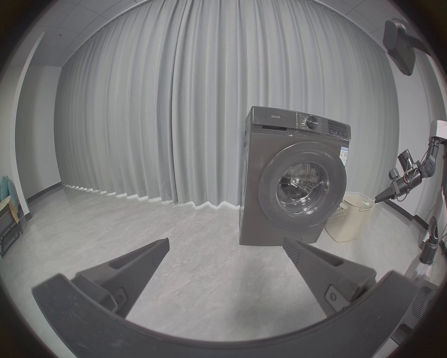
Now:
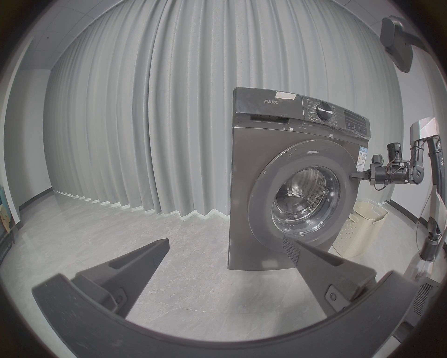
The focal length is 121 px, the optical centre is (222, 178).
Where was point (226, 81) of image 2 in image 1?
[239, 89]
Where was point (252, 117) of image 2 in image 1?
[263, 127]
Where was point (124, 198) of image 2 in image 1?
[142, 191]
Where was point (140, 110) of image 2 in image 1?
[164, 112]
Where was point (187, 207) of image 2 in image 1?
[201, 198]
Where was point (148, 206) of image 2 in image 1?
[165, 197]
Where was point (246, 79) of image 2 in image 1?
[255, 91]
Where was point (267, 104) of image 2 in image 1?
[273, 118]
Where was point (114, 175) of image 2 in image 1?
[134, 169]
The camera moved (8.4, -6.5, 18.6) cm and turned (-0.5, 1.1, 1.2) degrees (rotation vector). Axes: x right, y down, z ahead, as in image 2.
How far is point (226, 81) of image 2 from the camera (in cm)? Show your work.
Same point in image 1: (239, 89)
Lens distortion: too large to triangulate
Estimated depth: about 70.3 cm
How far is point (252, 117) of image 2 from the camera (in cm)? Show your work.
Same point in image 1: (263, 127)
Lens distortion: too large to triangulate
Estimated depth: about 33.5 cm
